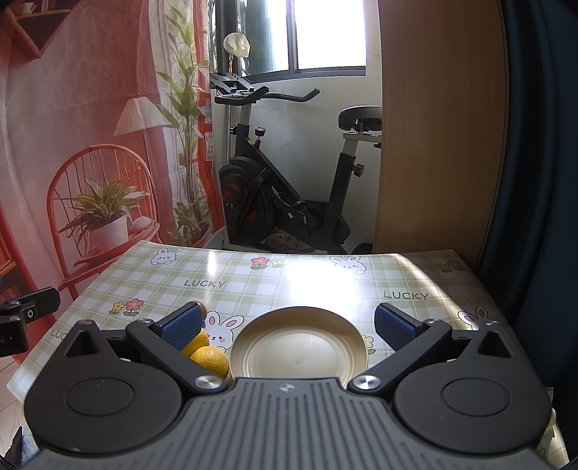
How far back is the surface at (x=365, y=154) relative to the surface at (x=439, y=178), as seen by the camera?
a) 3.7 feet
b) 2.2 feet
c) 6.1 feet
d) 10.0 feet
b) 2.2 feet
Compute the norm of the vector from the surface at (x=192, y=183) to the surface at (x=229, y=64).
a) 6.9 feet
b) 3.1 feet
c) 15.0 feet
b) 3.1 feet
depth from camera for the surface at (x=308, y=167)
a) 2.4 feet
b) 4.7 feet
b) 4.7 feet
Measure the straight-line distance from the surface at (x=439, y=178) to the surface at (x=180, y=193).
a) 5.5 feet
b) 3.1 feet
b) 3.1 feet
Could you estimate how much farther the surface at (x=364, y=211) is from the camera than the surface at (x=180, y=193)?
a) 1.2 feet
b) 2.2 feet
a) 1.2 feet
